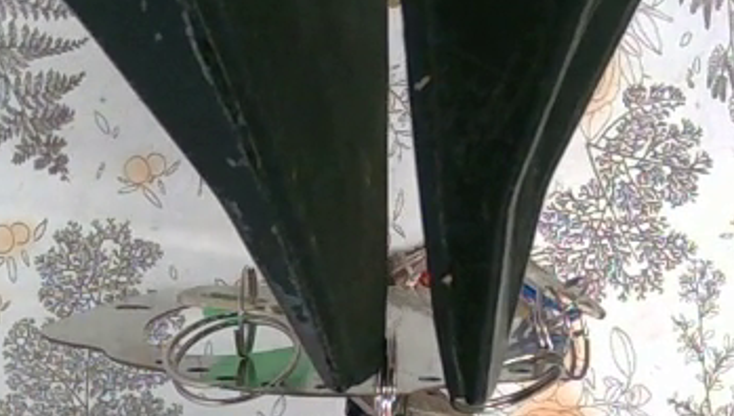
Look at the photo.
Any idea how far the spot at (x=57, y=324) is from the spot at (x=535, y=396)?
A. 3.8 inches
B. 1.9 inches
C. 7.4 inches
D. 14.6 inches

C.

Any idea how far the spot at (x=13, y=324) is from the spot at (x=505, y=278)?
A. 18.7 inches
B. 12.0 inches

B.

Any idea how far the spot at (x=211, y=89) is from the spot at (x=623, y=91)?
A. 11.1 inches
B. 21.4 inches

A.

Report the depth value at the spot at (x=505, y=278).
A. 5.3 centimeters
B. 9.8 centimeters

B.

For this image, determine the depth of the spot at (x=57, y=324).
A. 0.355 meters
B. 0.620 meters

A.

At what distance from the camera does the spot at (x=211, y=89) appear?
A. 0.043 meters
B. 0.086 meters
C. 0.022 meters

B.

